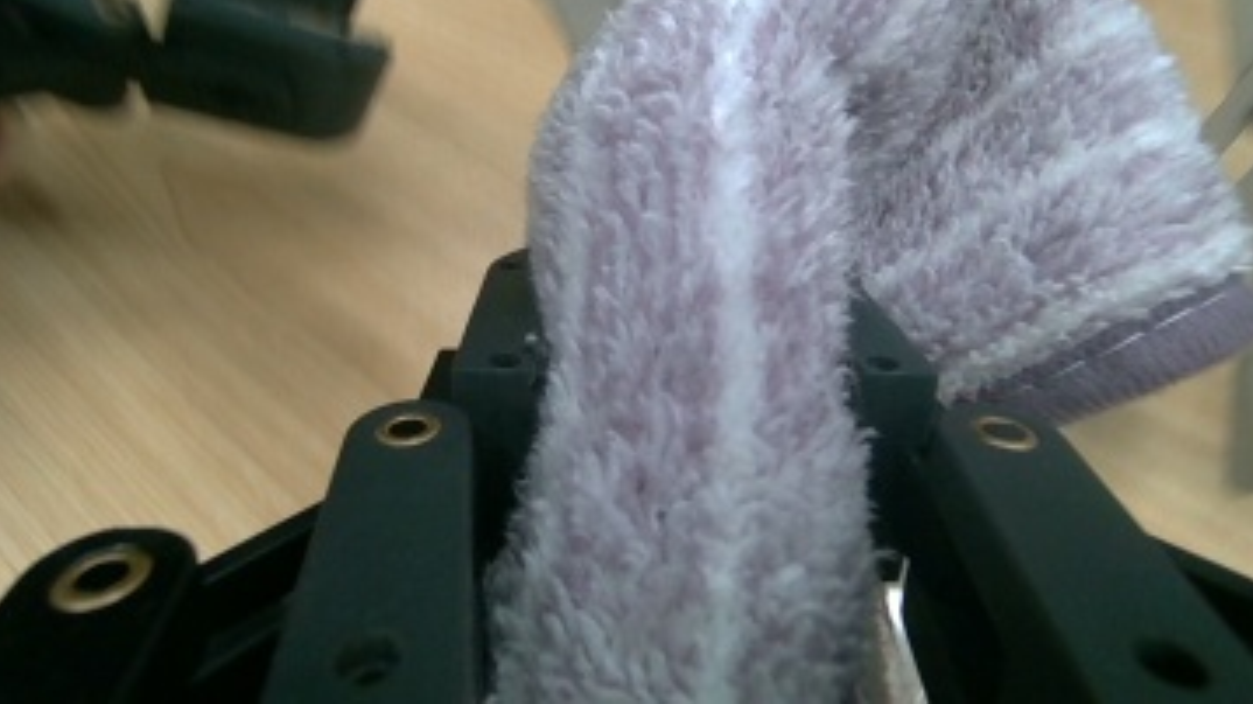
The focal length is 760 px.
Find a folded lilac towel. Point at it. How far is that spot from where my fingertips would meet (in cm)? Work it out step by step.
Where the fingertips would meet: at (657, 328), depth ≈ 11.2 cm
Folded lilac towel: at (834, 215), depth ≈ 8.4 cm
Forward = object depth - fingertip depth = 8.4 - 11.2 = -2.8 cm
Right of the fingertips ≈ 1.7 cm
Down from the fingertips ≈ -1.4 cm
Straight-line distance = √(forward² + right² + down²) = √((-2.8)² + 1.7² + (-1.4)²) = 3.6 cm
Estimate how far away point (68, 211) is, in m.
0.19
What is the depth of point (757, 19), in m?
0.09
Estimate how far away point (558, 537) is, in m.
0.07
